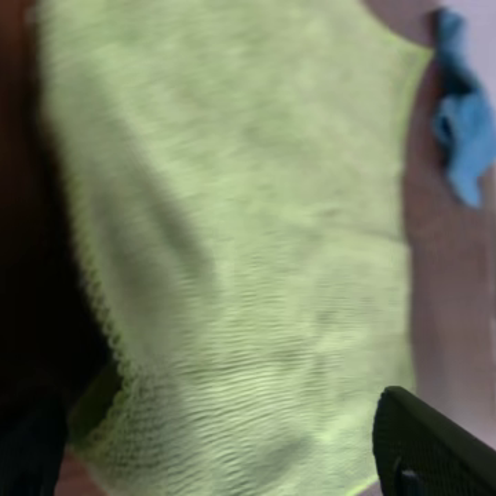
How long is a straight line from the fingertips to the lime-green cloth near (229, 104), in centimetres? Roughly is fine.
roughly 12 cm

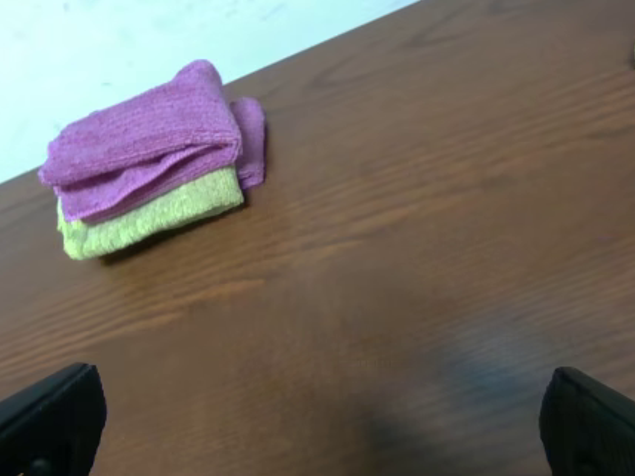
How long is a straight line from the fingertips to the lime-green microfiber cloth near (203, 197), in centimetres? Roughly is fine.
roughly 30 cm

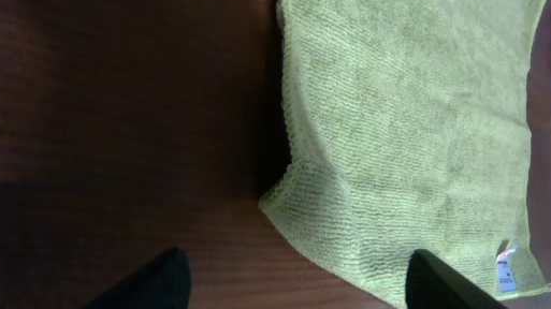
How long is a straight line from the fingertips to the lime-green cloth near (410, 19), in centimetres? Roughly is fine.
roughly 16 cm

